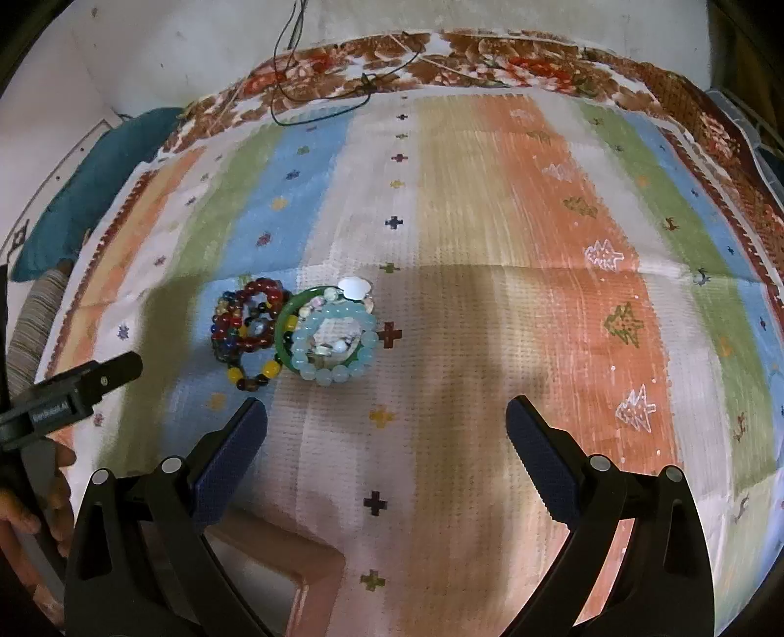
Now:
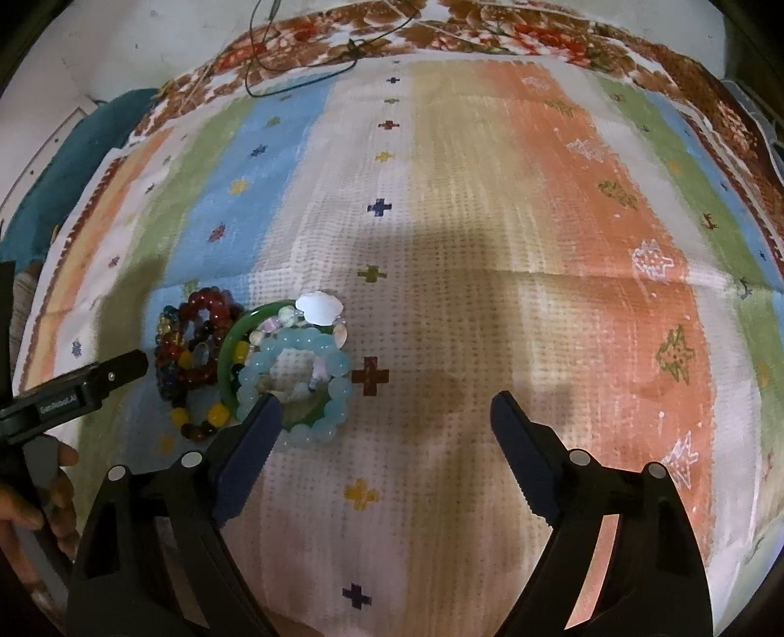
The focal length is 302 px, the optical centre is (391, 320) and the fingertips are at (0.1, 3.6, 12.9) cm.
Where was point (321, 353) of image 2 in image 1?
[356, 316]
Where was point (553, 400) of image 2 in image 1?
[518, 350]
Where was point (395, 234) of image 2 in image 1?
[405, 241]
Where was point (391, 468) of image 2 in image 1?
[404, 396]
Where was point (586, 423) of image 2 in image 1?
[547, 369]
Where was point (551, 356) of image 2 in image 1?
[515, 320]
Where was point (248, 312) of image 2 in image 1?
[296, 295]
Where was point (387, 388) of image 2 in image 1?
[401, 342]
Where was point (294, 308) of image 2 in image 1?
[336, 288]
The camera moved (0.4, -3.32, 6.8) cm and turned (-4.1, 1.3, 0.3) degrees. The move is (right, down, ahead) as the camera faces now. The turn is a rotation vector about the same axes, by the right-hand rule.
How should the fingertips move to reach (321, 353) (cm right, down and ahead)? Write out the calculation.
In image 1: (356, 316)
Lens distortion: small
Corrected for the turn = (356, 316) rotated by (4.1, -1.3, -0.3) degrees = (349, 294)
Disparity in y = 294 − 353 = -59 px
Pixels from centre = 294 − 320 = -26 px
Depth = (focal length × move down − pixels from centre × move ahead) ÷ disparity = (302 × (-3.32) − (-26) × 6.8) ÷ (-59) = (-1002.64 − (-176.8)) ÷ (-59) = -825.84 ÷ (-59) = 14.0 cm
Right of the camera = (x − centre x) × depth ÷ focal length = (321 − 391) × 14.0 ÷ 302 = -3.2 cm
Down from the camera = (y − centre y) × depth ÷ focal length = (353 − 320) × 14.0 ÷ 302 = 1.5 cm
Offset = (right, down, depth) − fingertips = (-3.2, 1.5, 14.0) − (0.1, 3.6, 12.9) = (-3.3, -2.1, 1.1) cm
Between the fingers? maybe
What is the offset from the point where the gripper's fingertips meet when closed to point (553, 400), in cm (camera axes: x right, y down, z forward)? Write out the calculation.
In image 1: (518, 350)
Lens distortion: too large to triangulate
Depth by eye ≈ 12.9 cm
Right of the camera ≈ 8.0 cm
Down from the camera ≈ 3.9 cm
Offset = (right, down, depth) − fingertips = (8.0, 3.9, 12.9) − (0.1, 3.6, 12.9) = (7.9, 0.3, 0.0) cm
Between the fingers? no
